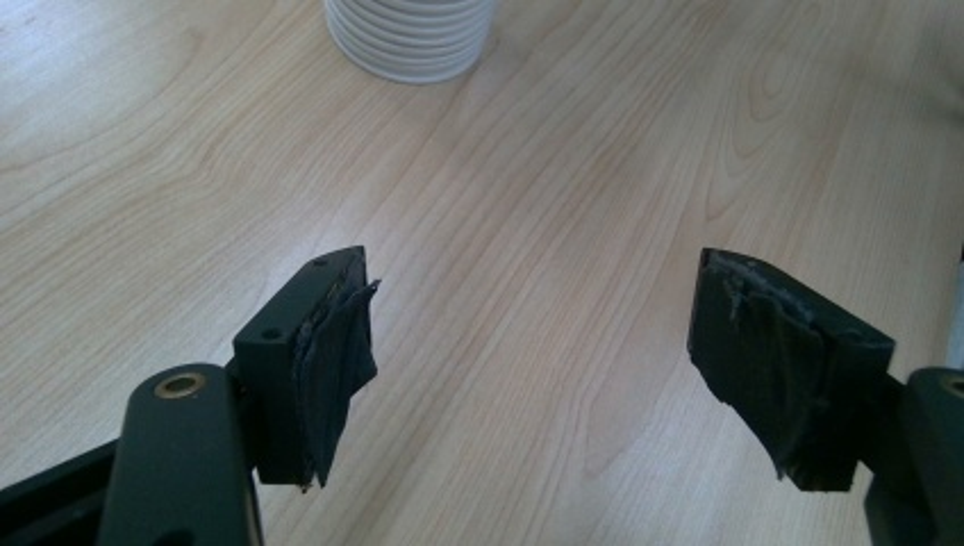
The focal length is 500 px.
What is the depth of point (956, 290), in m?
0.244
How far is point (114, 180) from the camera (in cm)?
17.1
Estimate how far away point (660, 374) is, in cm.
19.0
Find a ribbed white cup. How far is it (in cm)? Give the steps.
Position in the image: (412, 39)
Endpoints: (335, 42), (483, 42)
Span in the image = 483 - 335 = 148 px
Real span ≈ 6.3 cm
Distance = focal length * real span / span in the image = 500 * 6.3 / 148 = 21.3 cm
